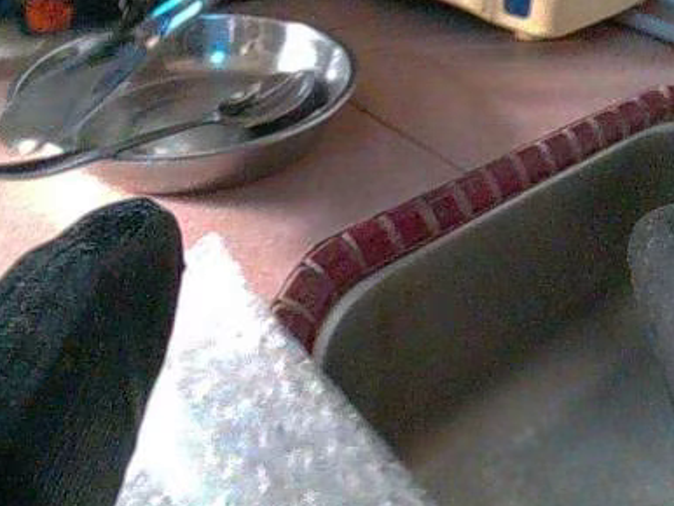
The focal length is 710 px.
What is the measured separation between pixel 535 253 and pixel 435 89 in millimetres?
104

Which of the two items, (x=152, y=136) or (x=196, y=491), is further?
(x=152, y=136)

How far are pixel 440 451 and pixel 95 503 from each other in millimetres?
316

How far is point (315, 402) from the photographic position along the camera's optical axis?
7.16 inches

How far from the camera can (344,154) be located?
0.327 m

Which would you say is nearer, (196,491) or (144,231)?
(144,231)

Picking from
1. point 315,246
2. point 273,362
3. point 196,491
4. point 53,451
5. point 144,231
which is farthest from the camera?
point 315,246

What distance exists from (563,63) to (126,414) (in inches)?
14.56

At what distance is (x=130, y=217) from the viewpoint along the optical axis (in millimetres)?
90

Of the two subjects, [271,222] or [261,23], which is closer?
[271,222]

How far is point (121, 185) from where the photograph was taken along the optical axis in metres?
0.306

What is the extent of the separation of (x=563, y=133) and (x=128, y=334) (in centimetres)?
29.9

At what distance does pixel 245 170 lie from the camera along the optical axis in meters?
0.300

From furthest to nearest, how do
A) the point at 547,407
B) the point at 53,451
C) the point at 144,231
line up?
1. the point at 547,407
2. the point at 144,231
3. the point at 53,451

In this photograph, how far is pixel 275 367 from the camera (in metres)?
0.192

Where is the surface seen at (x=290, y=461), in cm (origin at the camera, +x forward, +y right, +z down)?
(16.9, -1.1, 4.9)

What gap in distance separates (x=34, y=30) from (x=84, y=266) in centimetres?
13.6

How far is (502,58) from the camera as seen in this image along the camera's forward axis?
399mm

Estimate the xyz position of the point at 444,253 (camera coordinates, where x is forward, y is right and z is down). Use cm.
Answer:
(30.2, 4.7, 0.0)

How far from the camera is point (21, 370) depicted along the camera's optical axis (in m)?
0.063

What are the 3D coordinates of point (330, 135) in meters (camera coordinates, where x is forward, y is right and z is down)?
(0.341, -0.003, -0.059)

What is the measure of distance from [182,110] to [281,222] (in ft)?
0.352

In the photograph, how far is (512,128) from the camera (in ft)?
1.119
